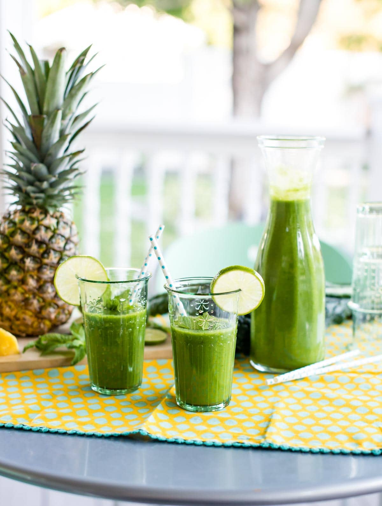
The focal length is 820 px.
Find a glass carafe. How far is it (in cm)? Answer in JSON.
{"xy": [289, 261], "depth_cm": 88.7}
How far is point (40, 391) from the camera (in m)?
0.85
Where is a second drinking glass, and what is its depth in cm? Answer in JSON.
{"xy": [202, 343], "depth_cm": 80.0}
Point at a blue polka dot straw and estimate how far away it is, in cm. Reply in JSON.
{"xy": [166, 272], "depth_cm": 83.5}
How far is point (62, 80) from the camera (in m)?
0.95
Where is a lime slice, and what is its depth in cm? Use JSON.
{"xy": [236, 283], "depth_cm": 81.6}
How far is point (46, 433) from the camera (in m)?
0.76
